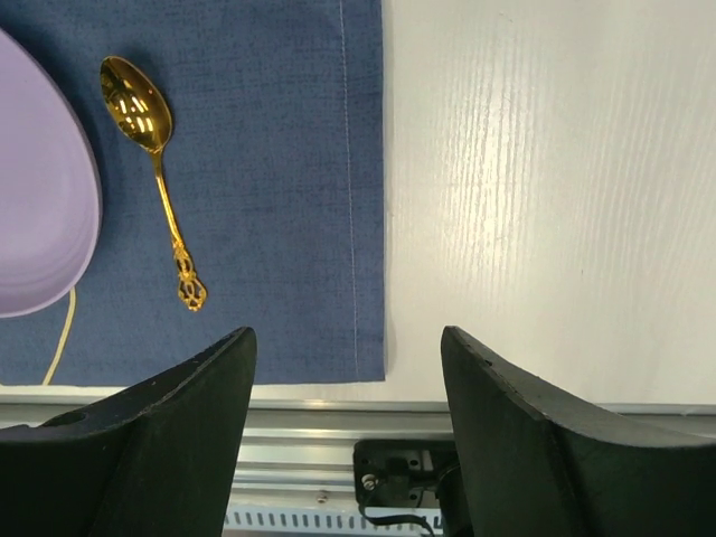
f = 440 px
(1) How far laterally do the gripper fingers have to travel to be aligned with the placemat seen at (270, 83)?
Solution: 0.045 m to the left
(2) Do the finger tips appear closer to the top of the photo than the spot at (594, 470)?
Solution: yes
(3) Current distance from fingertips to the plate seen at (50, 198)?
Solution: 0.245 m
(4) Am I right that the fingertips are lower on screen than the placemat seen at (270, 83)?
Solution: yes
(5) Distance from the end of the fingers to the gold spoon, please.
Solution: 0.187 m
